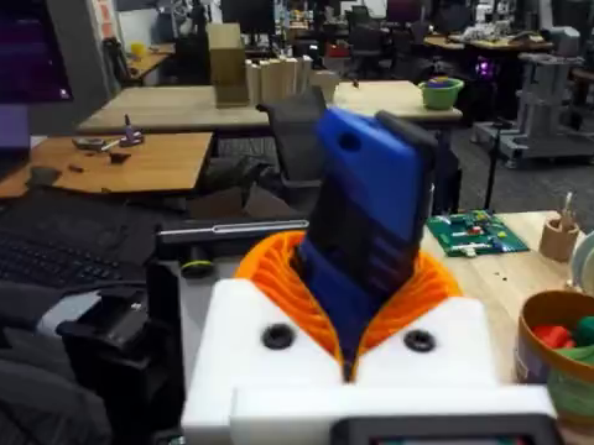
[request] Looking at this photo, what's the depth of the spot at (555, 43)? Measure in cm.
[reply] Approximately 377.5 centimeters.
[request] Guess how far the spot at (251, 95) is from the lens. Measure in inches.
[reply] Approximately 99.7 inches.
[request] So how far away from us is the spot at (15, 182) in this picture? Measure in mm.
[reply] Approximately 1475 millimeters.
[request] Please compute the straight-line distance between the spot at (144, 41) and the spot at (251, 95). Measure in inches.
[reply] Approximately 196.5 inches.
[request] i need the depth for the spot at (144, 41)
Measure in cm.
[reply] Approximately 670.5 centimeters.
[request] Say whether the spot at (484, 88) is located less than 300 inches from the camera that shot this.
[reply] Yes.
